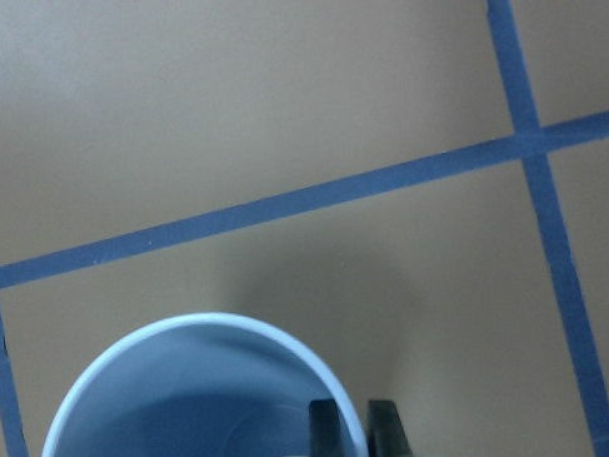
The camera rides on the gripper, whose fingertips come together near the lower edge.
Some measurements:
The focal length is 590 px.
The cup sideways from the fingers: how far? (Unit: centimetres)

left: 5 centimetres

depth of the cup
(Unit: centimetres)

about 20 centimetres

